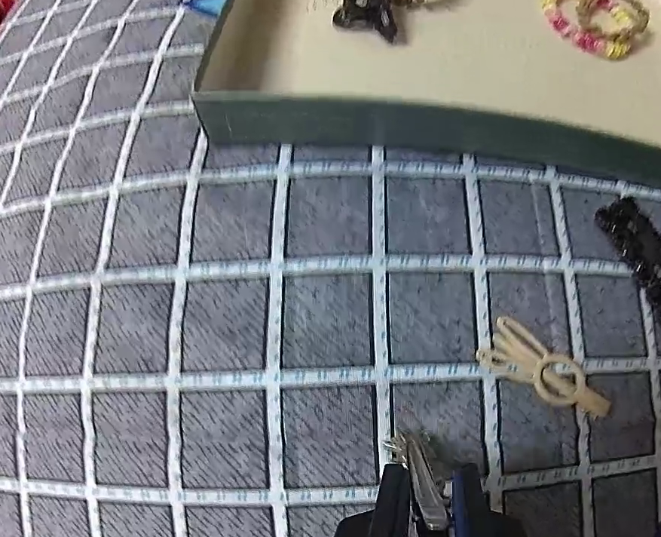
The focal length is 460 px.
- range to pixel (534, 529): 13.9 cm
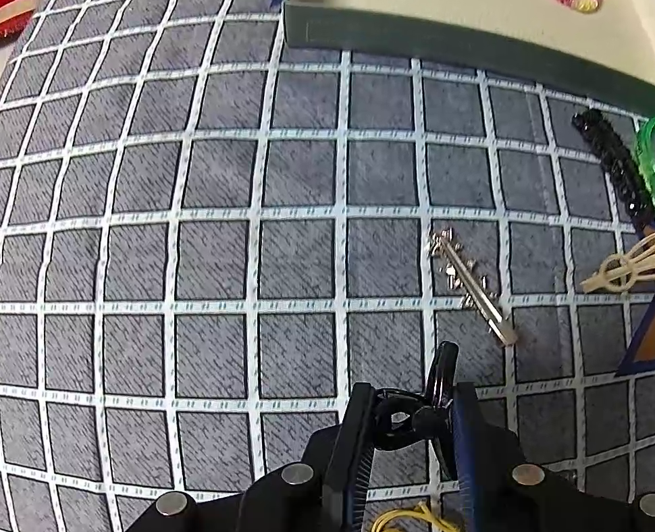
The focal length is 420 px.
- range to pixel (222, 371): 17.6 cm
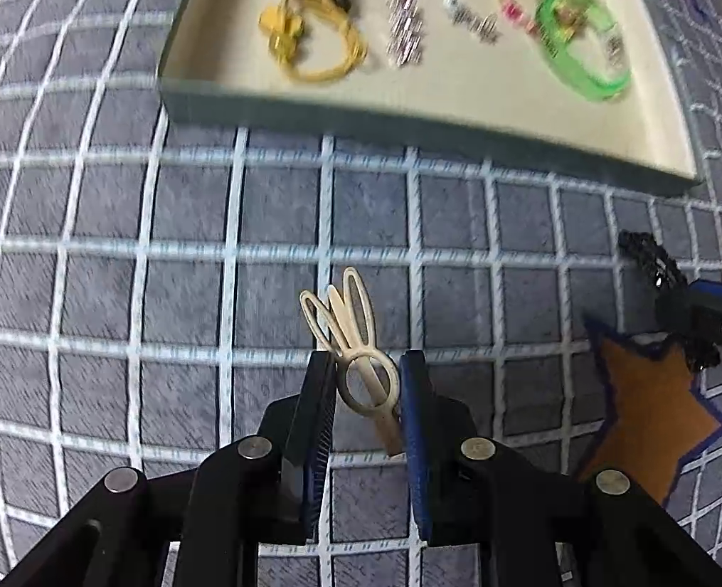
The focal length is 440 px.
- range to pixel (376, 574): 16.7 cm
